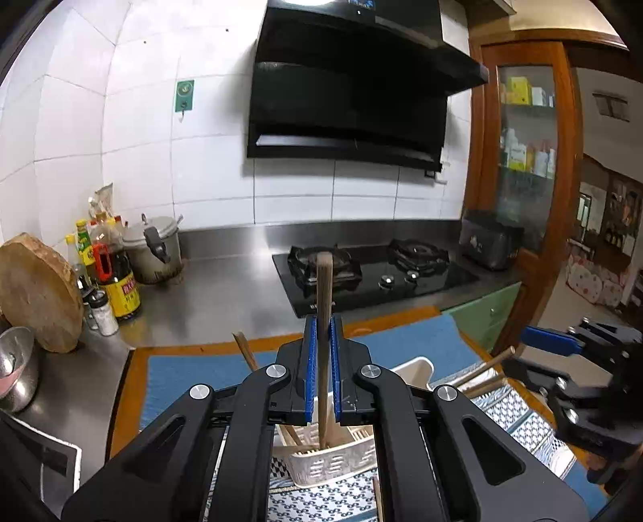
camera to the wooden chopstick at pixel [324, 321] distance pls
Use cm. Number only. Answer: 11.1
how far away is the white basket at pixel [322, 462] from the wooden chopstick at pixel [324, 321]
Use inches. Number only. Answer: 7.3
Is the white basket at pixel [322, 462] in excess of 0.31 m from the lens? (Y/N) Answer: N.
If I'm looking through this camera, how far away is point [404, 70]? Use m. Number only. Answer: 0.726
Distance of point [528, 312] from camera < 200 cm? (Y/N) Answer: Y.
